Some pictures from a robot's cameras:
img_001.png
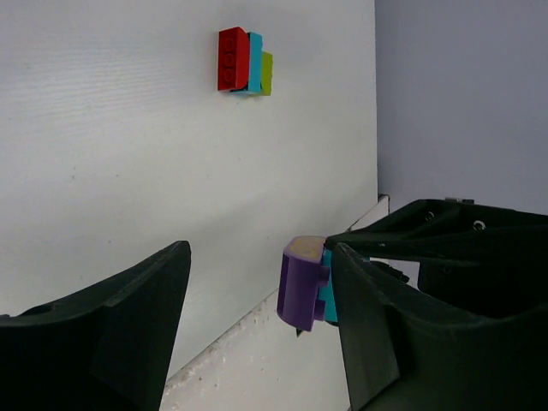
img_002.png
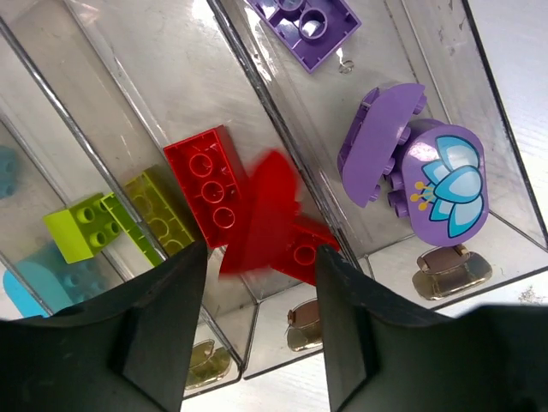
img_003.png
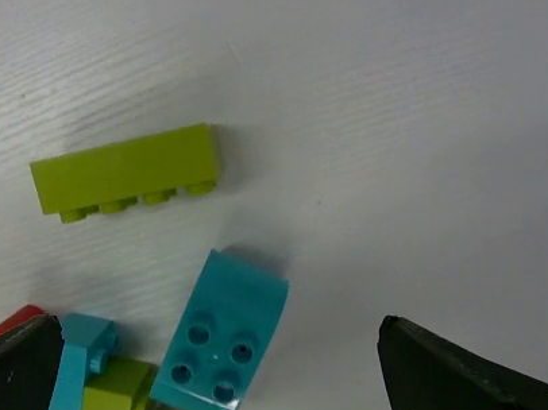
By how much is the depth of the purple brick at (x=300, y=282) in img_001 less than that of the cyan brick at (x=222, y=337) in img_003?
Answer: 3.8 centimetres
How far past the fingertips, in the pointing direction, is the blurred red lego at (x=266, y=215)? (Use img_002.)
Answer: 3.0 centimetres
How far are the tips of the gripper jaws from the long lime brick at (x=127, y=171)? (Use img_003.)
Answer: 6.7 centimetres
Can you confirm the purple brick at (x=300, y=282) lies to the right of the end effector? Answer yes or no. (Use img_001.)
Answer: Yes
